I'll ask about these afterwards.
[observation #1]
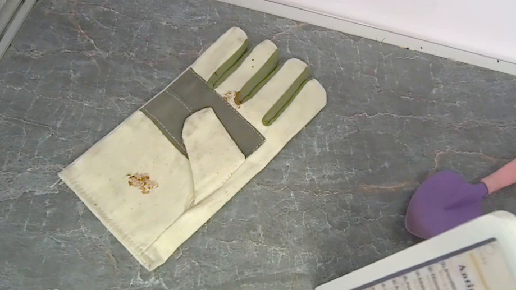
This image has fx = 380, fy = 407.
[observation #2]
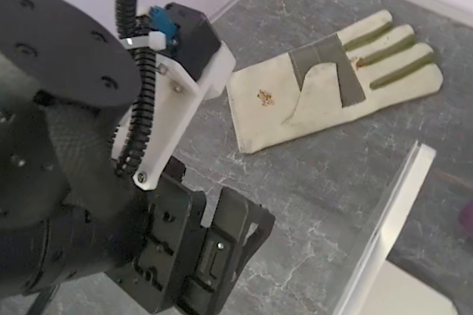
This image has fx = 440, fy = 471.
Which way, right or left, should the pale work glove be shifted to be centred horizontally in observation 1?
right
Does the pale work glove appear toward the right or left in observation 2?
right
